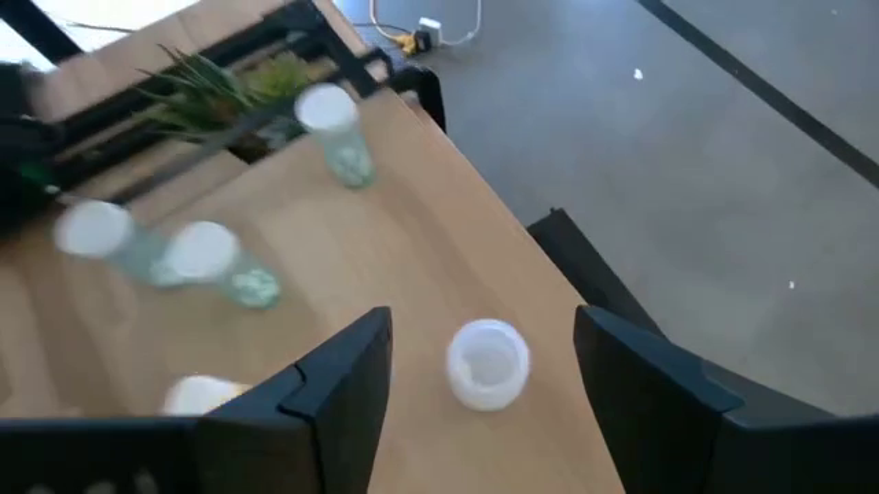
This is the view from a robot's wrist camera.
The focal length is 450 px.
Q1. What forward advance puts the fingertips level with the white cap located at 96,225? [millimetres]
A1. Still 91 millimetres.

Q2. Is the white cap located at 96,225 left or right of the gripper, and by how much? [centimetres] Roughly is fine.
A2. It's 17 centimetres to the left.

